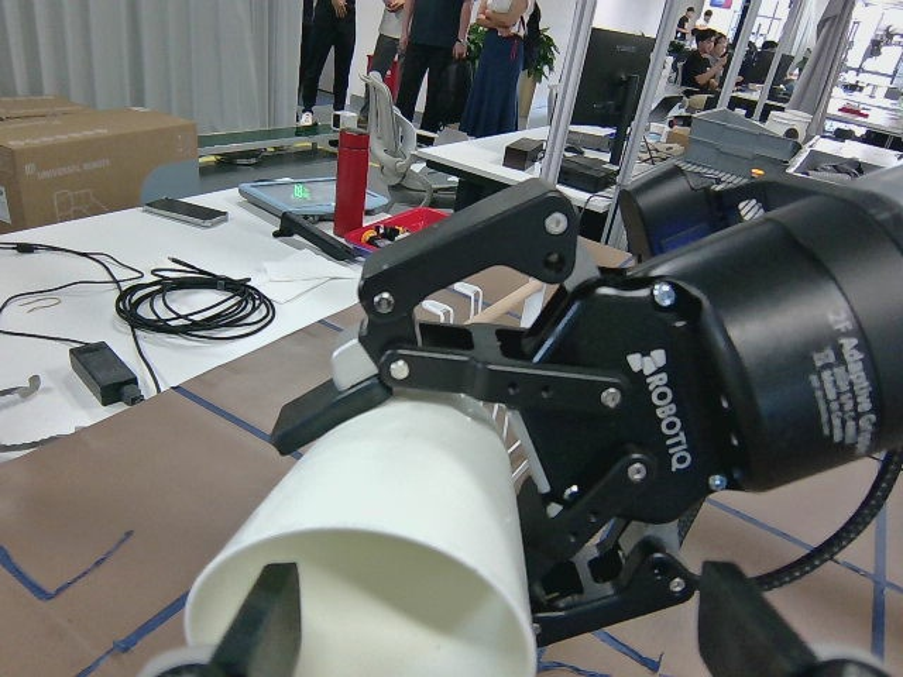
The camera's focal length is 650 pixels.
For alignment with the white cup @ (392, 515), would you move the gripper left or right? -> left
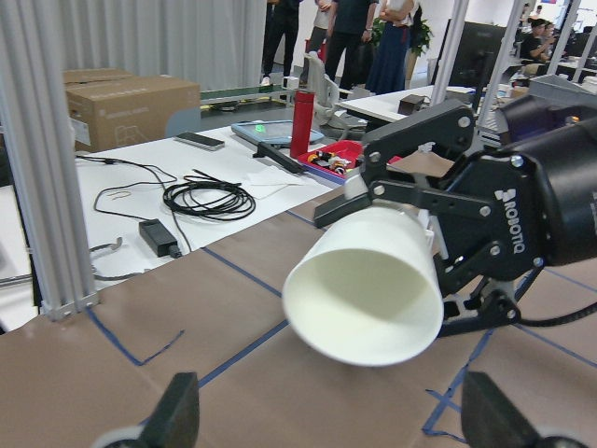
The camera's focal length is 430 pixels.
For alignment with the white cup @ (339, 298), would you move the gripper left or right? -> right
